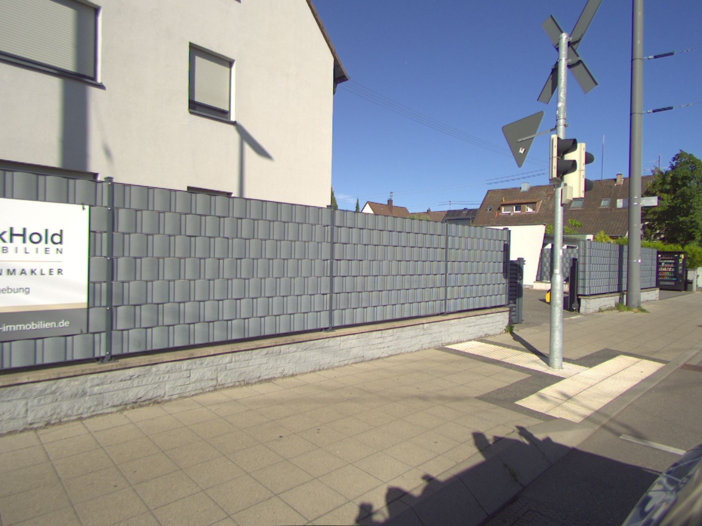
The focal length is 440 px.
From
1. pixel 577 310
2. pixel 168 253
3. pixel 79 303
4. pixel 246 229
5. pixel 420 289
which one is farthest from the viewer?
pixel 577 310

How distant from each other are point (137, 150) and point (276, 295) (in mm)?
5371

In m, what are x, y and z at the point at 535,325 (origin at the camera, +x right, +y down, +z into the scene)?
(3.80, 1.24, 9.25)

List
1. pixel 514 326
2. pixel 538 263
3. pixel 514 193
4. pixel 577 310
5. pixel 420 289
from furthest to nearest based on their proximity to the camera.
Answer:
pixel 514 193, pixel 538 263, pixel 577 310, pixel 514 326, pixel 420 289

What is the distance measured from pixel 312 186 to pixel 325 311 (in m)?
7.04

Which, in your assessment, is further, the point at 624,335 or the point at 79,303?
the point at 624,335

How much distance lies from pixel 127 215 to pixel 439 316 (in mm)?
4725

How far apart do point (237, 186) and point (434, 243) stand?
17.1 ft

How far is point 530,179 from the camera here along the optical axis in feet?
186

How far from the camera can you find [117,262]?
3.57m

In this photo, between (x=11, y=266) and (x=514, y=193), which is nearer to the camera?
(x=11, y=266)

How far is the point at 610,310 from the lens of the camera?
12244mm

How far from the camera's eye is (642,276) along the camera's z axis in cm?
1312

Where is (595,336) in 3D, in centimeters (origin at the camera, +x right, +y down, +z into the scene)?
(457, 133, 848)

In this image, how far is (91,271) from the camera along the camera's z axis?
3.43 meters

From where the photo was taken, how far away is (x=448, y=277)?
23.2 ft

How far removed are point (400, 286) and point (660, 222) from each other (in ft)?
127

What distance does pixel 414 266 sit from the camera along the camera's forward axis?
6.45 metres

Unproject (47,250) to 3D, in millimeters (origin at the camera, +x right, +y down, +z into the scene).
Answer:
(-2328, -88, 3208)

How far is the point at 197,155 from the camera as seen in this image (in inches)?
361

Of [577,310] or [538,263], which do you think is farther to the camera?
[538,263]

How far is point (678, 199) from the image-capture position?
33534mm

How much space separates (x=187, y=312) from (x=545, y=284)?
62.1ft
